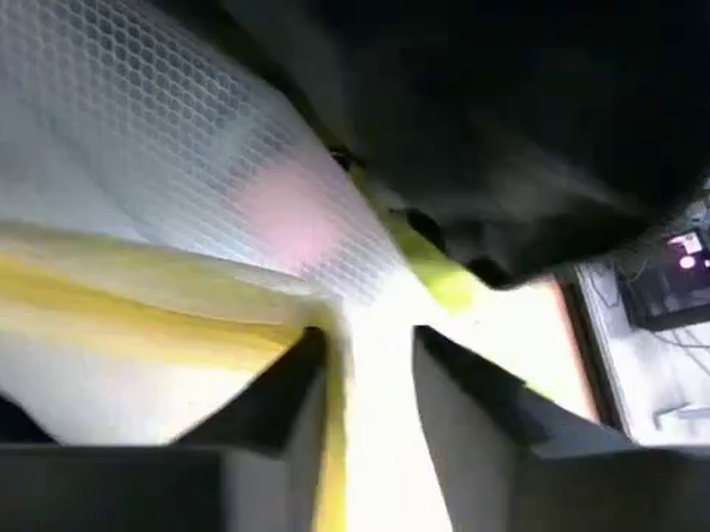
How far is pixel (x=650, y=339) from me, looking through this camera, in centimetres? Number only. 296
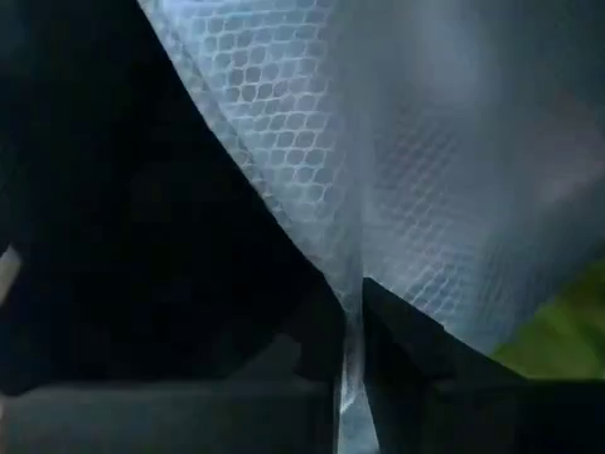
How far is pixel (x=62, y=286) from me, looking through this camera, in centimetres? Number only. 12
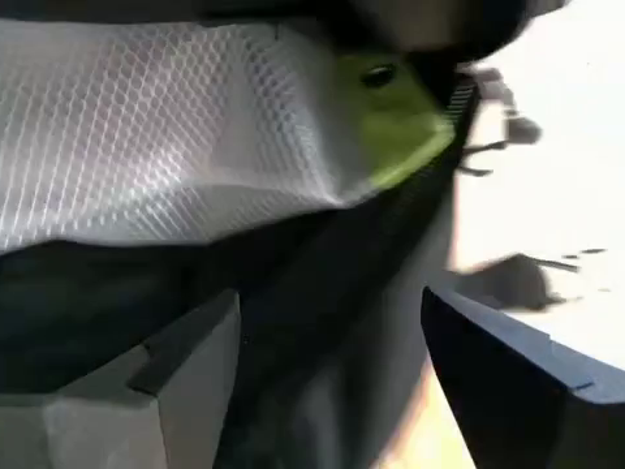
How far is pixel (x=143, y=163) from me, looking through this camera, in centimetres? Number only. 17
